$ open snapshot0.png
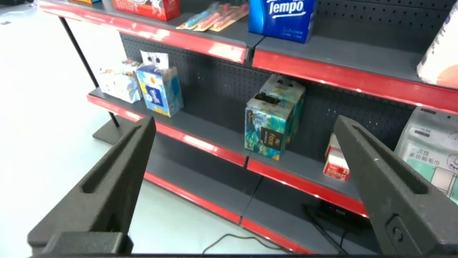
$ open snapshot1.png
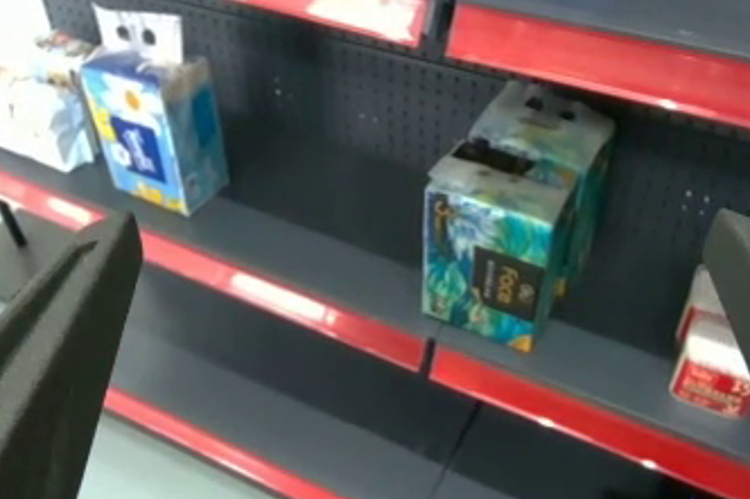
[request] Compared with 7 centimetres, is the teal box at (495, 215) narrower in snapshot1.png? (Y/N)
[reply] N
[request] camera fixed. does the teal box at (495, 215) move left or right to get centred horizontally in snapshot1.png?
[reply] left
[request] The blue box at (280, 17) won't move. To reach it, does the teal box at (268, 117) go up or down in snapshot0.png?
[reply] up
